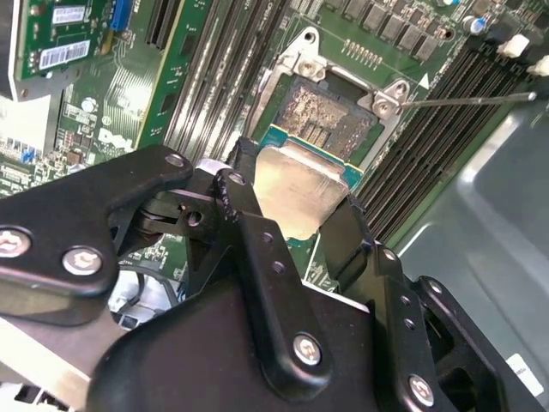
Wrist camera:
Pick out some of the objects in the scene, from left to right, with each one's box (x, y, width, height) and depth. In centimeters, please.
1. green motherboard: [0, 0, 547, 280], 17.6 cm
2. green expansion card: [15, 0, 97, 79], 11.7 cm
3. black memory slot: [358, 44, 168, 197], 19.9 cm

